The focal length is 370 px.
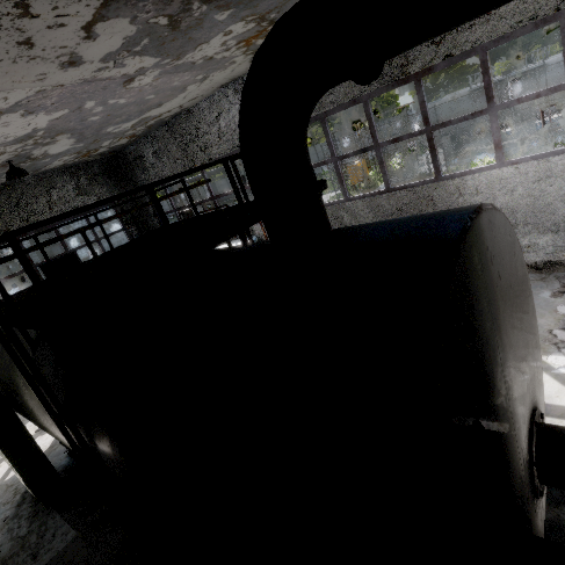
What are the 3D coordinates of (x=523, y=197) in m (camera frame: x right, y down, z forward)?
(5.26, -1.86, 8.11)

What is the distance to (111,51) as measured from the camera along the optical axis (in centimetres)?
583

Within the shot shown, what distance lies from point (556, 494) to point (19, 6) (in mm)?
8026

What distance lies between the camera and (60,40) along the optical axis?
192 inches

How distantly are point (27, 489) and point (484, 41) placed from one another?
12.7 meters

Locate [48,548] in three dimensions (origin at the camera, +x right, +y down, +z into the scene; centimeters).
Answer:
(-390, 441, 625)

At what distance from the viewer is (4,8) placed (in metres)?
3.82

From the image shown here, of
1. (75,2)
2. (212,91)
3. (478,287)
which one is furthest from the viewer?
(212,91)

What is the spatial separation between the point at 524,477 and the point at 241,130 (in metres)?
3.88

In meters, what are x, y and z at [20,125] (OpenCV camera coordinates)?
(-5.52, -3.30, 7.69)

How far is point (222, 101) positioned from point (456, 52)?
681 cm

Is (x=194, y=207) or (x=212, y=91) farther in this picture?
(x=212, y=91)

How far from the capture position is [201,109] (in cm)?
1214

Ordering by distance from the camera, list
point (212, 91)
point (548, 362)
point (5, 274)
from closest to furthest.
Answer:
point (548, 362) → point (212, 91) → point (5, 274)

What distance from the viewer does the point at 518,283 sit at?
363cm

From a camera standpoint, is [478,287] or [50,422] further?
[50,422]

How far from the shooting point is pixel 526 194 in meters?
8.05

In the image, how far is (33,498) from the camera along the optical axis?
7.59 metres

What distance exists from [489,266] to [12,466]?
27.8 ft

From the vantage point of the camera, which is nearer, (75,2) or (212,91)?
(75,2)

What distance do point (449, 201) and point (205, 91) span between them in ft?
24.9

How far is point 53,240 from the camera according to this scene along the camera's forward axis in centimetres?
883

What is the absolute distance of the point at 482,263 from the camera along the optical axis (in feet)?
8.73
